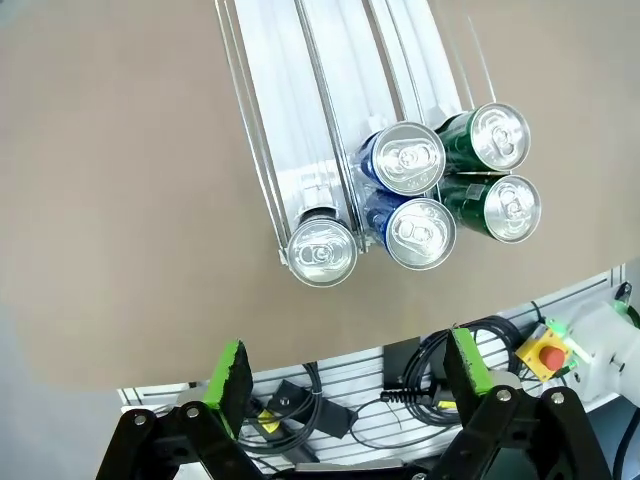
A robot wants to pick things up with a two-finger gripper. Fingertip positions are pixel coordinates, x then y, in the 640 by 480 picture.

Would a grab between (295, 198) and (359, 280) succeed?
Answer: Yes

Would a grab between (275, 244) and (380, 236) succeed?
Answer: No

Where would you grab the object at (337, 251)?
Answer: [[270, 227], [366, 274]]

